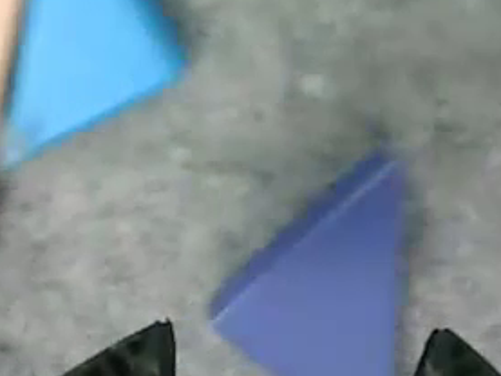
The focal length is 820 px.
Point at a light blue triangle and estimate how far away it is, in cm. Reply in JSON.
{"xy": [80, 18], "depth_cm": 12.2}
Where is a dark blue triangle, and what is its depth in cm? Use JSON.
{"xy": [328, 295], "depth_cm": 13.5}
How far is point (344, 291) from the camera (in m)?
0.135
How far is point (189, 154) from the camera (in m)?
0.140
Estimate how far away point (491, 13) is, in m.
0.127
